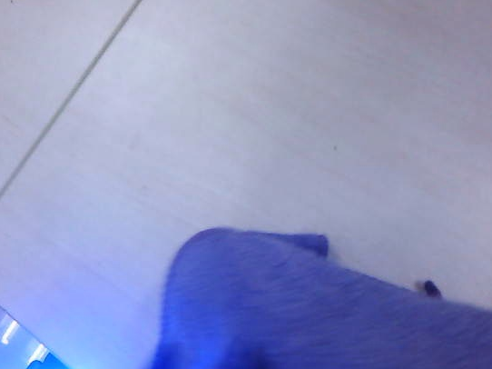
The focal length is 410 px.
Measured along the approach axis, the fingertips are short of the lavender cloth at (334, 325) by 66 millimeters.
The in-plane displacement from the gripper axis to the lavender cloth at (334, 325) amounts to 47 millimeters right and 70 millimeters down.
